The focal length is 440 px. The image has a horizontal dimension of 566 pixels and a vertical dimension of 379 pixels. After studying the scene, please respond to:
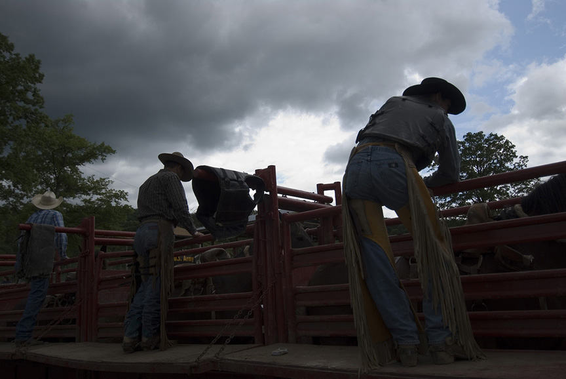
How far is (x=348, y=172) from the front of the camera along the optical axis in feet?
8.06

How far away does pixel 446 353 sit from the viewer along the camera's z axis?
2.07 metres

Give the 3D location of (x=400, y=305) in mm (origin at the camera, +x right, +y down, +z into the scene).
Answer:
(590, 580, 2193)

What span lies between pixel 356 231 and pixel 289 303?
97 centimetres

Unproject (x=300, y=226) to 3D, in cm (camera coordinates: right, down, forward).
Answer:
(19, 40, 470)

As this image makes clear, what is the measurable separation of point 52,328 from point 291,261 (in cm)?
305

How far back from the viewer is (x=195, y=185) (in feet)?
11.2

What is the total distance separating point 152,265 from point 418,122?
2405 millimetres

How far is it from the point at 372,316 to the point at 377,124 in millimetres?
1061

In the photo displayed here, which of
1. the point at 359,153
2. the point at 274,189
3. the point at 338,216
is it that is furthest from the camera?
the point at 338,216

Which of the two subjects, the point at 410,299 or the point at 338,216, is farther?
the point at 338,216

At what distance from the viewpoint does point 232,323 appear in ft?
10.7

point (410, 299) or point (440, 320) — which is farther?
point (410, 299)

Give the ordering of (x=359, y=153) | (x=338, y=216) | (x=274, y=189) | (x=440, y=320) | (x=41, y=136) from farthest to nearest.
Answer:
(x=41, y=136) > (x=338, y=216) > (x=274, y=189) > (x=359, y=153) > (x=440, y=320)

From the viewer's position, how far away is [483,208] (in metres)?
2.93

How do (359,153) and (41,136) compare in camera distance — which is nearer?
(359,153)

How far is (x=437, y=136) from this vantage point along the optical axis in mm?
2418

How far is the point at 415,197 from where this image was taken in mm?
2248

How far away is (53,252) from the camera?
4781mm

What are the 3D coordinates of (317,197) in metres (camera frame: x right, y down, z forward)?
(0.32, 0.07, 4.06)

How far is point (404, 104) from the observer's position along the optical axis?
8.17 ft

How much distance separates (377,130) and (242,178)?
1176 mm

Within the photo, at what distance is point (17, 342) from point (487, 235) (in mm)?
4573
